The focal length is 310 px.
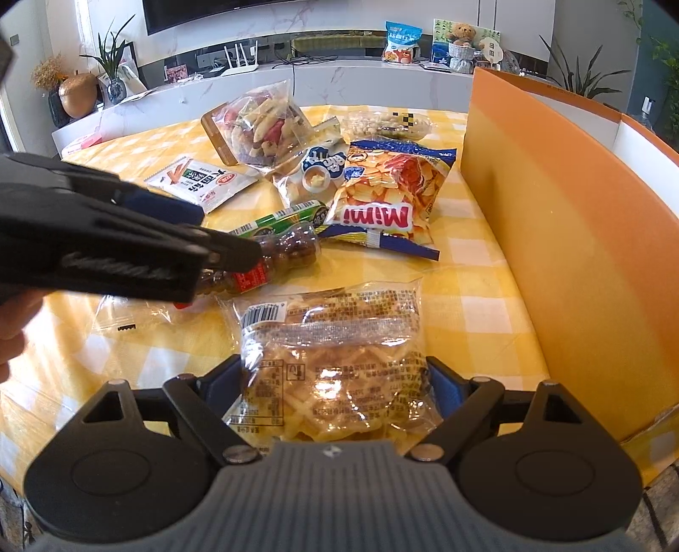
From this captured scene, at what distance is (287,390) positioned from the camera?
104mm

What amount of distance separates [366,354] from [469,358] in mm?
77

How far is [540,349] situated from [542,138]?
0.405 feet

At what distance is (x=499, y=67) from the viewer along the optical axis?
122.5cm

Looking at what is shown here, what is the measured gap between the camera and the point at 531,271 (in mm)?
170

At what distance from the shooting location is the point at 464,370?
0.151 m

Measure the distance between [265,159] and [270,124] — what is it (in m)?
0.032

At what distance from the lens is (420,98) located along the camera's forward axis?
1.347 m

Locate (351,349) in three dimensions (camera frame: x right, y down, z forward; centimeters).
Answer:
(0.6, 2.2, 11.1)

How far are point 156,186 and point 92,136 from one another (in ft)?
6.958

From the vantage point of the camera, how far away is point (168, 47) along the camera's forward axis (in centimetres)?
135.1

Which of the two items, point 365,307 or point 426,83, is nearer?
point 365,307

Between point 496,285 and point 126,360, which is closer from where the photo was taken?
point 126,360

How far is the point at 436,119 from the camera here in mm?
414

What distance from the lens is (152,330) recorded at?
173 millimetres

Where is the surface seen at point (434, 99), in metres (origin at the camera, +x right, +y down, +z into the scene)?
(0.494, -0.937, 1.341)

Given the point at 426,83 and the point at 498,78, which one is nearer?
the point at 498,78

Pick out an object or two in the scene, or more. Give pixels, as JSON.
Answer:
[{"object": "clear waffle packet", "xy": [331, 374]}]
